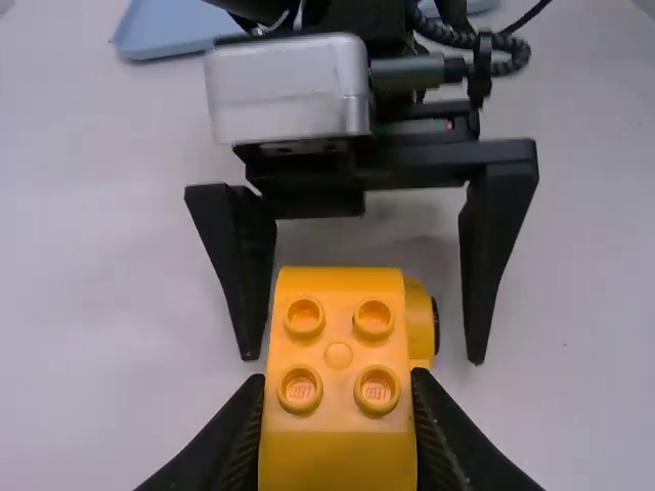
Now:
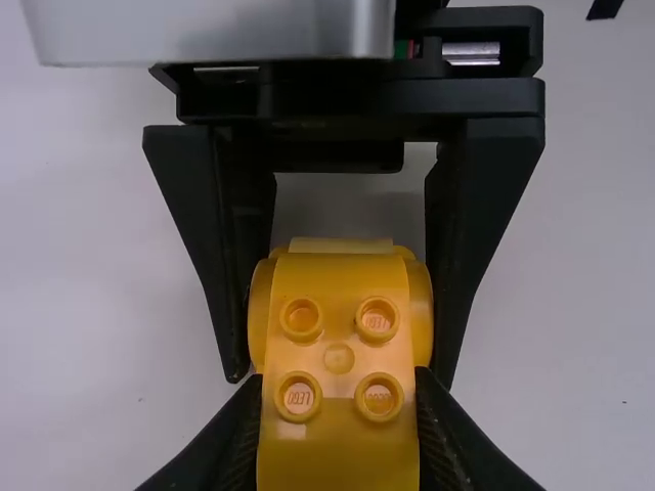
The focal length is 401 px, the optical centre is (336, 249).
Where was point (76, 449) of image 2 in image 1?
[184, 414]
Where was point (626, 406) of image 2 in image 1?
[569, 352]
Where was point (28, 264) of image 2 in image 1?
[135, 298]
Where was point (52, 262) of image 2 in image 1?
[152, 295]
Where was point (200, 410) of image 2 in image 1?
hidden
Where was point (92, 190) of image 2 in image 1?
[174, 244]
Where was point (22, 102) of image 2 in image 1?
[117, 190]
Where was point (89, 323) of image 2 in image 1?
[183, 333]
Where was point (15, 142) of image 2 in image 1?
[116, 217]
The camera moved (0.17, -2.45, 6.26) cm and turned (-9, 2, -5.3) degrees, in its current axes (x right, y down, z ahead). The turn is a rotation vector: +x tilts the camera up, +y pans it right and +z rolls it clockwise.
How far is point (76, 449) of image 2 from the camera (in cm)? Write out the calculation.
In image 1: (184, 414)
Lens distortion: small
Corrected for the turn = (184, 414) rotated by (9, -2, 5.3) degrees = (164, 332)
Disparity in y = 332 - 449 = -117 px
Pixels from centre = 332 - 249 = 83 px
Depth = (focal length * move down - pixels from centre * move ahead) / disparity = (401 * (-2.45) - 83 * 6.26) / (-117) = (-982.45 - 519.58) / (-117) = -1502.03 / (-117) = 12.8 cm
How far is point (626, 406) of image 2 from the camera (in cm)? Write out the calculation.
In image 1: (569, 352)
Lens distortion: small
Corrected for the turn = (569, 352) rotated by (9, -2, 5.3) degrees = (537, 305)
Disparity in y = 305 - 406 = -101 px
Pixels from centre = 305 - 249 = 56 px
Depth = (focal length * move down - pixels from centre * move ahead) / disparity = (401 * (-2.45) - 56 * 6.26) / (-101) = (-982.45 - 350.56) / (-101) = -1333.01 / (-101) = 13.2 cm
